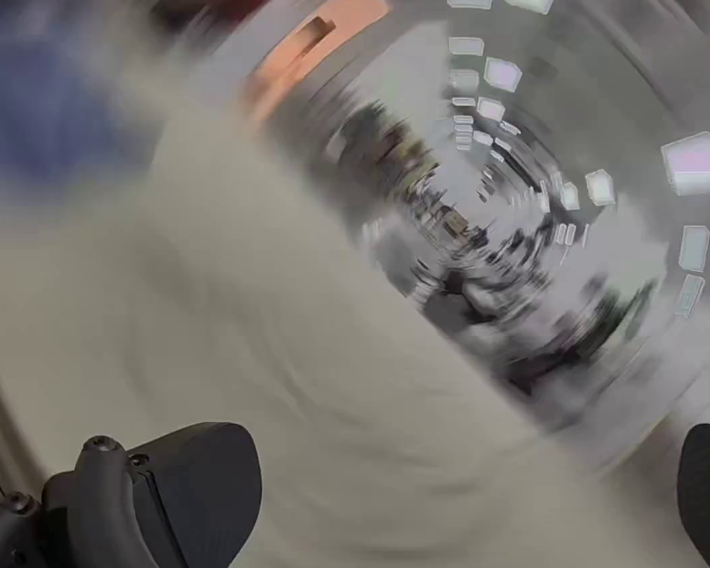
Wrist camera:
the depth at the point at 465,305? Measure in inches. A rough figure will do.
About 166 inches.

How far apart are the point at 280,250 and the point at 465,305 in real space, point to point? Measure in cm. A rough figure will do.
Somewhere around 359 centimetres.

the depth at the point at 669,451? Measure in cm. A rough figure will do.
The camera is 94 centimetres from the point at 669,451.

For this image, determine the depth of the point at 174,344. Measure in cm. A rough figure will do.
Estimated at 44 centimetres.

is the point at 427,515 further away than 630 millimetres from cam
no

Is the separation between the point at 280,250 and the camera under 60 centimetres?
no

